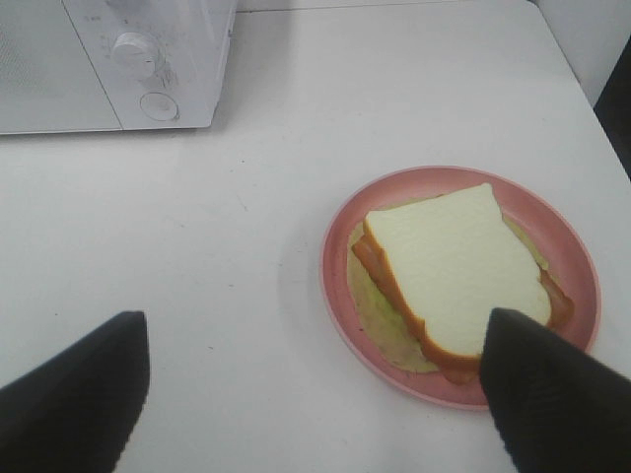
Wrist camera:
sideways move to the sandwich located at column 450, row 261: Right by 10.2 centimetres.
end effector to the sandwich located at column 450, row 261 axial: 21.8 centimetres.
